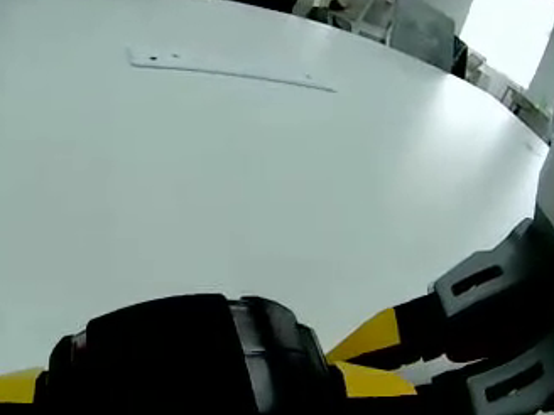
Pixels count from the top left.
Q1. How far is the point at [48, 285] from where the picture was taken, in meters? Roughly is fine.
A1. It's 0.15 meters away.

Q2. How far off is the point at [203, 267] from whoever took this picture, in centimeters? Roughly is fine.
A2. 20 centimeters, roughly.

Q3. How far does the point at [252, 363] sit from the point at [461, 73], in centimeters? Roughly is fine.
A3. 359 centimeters or so.

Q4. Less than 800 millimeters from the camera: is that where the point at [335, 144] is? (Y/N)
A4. Y

